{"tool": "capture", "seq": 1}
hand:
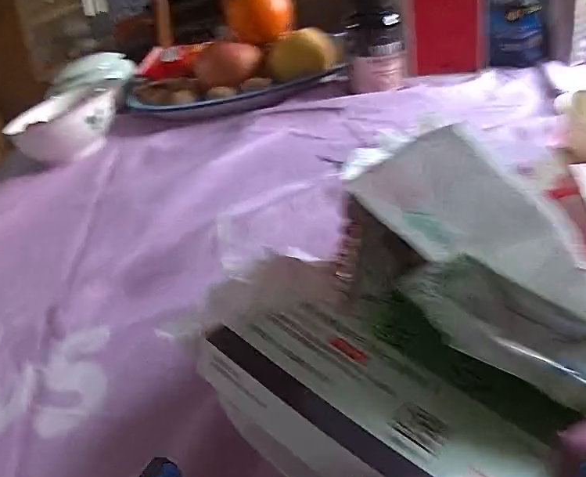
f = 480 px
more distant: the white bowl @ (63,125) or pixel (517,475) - the white bowl @ (63,125)
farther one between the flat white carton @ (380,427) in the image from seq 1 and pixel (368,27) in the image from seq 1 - pixel (368,27) in the image from seq 1
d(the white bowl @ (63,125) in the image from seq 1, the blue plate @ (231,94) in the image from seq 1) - 19 cm
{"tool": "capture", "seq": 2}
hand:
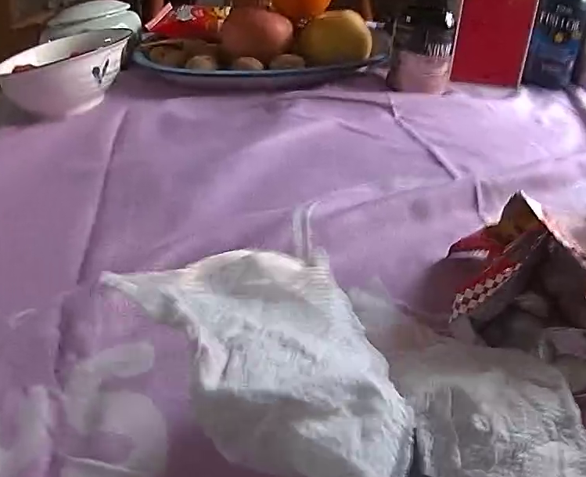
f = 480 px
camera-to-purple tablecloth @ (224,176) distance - 31 cm
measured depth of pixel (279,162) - 33 cm
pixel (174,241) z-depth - 26 cm
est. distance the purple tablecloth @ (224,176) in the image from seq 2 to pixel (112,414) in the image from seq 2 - 18 cm
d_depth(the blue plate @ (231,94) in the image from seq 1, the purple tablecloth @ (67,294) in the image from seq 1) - 24 cm
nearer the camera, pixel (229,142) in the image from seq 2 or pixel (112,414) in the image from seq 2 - pixel (112,414) in the image from seq 2
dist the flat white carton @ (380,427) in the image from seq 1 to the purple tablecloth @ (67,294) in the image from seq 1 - 25 cm
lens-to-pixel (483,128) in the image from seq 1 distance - 40 cm
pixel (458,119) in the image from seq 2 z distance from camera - 41 cm
